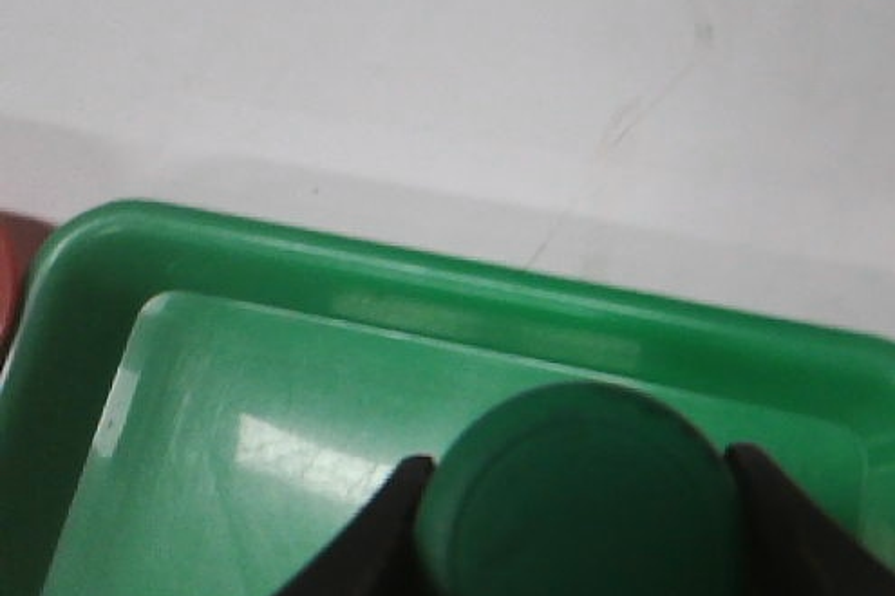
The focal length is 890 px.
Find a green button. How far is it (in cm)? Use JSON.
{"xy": [581, 540], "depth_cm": 9.4}
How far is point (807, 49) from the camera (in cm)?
27.3
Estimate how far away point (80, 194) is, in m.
0.27
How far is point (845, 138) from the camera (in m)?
0.27
